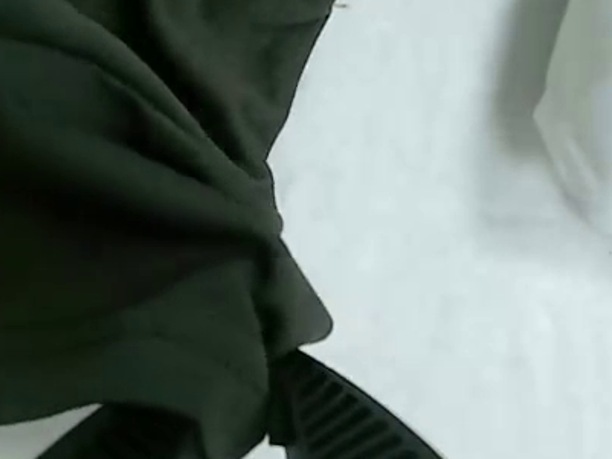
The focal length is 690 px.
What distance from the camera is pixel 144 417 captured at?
0.108 metres

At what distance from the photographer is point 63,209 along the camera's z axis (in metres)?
0.128

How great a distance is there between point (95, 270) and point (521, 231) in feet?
0.299

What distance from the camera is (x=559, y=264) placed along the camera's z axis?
6.10 inches

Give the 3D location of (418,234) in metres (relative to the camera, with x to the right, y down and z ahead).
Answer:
(0.025, 0.001, 0.152)

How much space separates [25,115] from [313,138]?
0.058 metres

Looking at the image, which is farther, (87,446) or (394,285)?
(394,285)

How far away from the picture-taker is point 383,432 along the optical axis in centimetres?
10.3

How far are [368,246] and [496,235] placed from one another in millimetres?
29

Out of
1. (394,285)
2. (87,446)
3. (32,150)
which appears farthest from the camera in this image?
(394,285)

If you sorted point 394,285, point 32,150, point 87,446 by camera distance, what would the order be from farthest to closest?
point 394,285, point 32,150, point 87,446

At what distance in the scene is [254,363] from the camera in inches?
4.84

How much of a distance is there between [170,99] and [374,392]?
0.247 ft

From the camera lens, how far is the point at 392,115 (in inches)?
5.96

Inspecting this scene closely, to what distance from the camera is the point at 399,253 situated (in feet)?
0.495

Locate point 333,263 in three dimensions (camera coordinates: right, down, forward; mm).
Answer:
(6, 7, 149)

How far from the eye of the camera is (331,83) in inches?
5.90

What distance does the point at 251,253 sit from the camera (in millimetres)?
130

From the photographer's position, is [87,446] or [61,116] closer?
[87,446]

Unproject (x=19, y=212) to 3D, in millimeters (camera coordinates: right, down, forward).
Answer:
(-54, -3, 128)

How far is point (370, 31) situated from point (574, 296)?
0.243ft

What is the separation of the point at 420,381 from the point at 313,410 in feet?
0.155

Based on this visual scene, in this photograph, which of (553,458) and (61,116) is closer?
(61,116)
